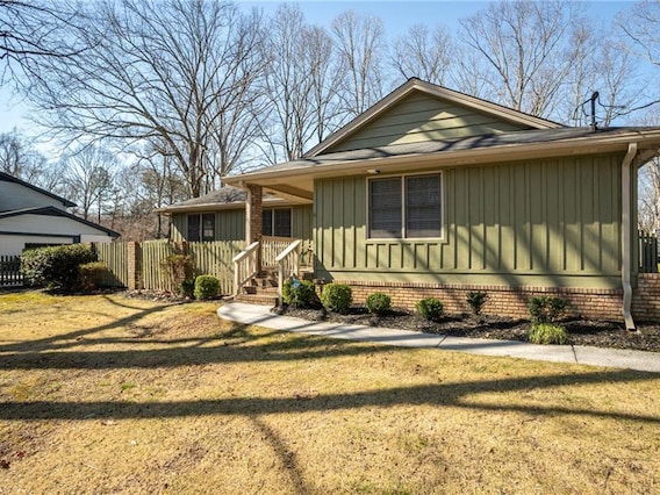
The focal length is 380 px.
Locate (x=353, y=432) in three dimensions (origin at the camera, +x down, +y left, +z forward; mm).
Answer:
(1561, -205, 3172)

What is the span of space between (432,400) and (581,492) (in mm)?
1500

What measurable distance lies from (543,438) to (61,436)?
13.3 ft

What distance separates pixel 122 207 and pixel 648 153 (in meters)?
42.7

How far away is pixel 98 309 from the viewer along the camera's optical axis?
944 cm

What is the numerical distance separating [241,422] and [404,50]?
28.0 meters

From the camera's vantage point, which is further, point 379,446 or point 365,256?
point 365,256

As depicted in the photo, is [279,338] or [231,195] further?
[231,195]

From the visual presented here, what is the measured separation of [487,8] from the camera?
80.7 feet

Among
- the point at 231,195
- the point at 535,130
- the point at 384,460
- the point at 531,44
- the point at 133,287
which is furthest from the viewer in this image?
the point at 531,44

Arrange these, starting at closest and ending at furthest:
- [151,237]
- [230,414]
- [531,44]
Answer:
[230,414] → [531,44] → [151,237]

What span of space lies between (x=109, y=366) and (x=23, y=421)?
1.43 meters

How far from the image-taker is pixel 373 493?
241cm

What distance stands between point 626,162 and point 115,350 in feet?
28.6

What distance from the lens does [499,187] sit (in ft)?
23.9

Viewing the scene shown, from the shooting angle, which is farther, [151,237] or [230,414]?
[151,237]

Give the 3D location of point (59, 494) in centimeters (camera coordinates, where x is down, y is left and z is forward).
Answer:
(166, 181, 261)

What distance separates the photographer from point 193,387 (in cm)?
433

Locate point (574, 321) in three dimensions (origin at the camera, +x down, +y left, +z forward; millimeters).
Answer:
(1299, -4317, 6476)

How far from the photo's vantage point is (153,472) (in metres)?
2.80

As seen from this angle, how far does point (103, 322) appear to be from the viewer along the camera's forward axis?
25.9ft

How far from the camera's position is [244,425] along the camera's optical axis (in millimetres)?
3398

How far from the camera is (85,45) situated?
10.5m
